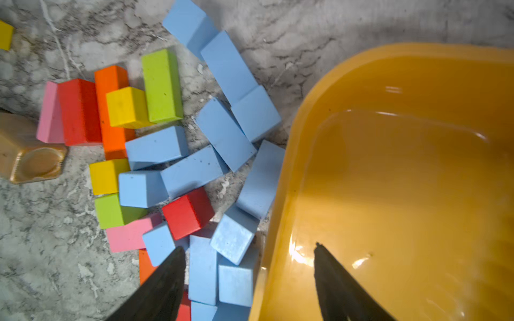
**Question:** What's the depth of the blue cube in this frame, in centimeters? No need to be exact. Reply in plain English.
**Answer:** Roughly 15cm from the viewpoint.

**Question:** Side of the blue cube with respect to the end effector: left or right? Reply in plain English.
**Answer:** My answer: left.

